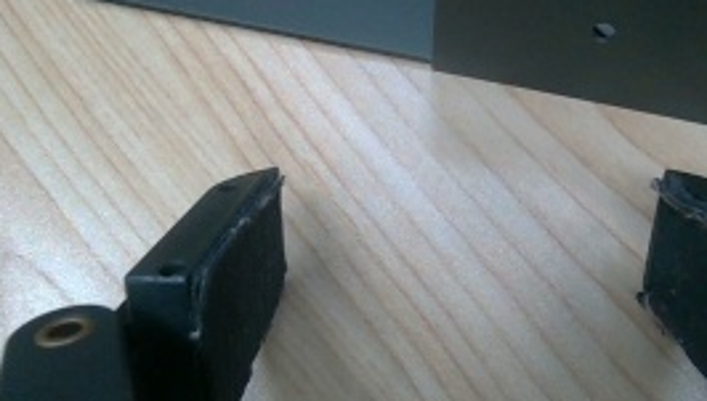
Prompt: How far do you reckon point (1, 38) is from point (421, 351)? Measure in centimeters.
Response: 12.3cm

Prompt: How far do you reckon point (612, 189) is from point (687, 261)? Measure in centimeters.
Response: 3.7cm

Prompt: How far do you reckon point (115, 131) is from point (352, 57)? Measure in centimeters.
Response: 5.4cm

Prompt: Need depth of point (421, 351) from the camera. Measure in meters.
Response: 0.100m

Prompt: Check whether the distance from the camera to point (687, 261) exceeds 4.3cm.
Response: yes

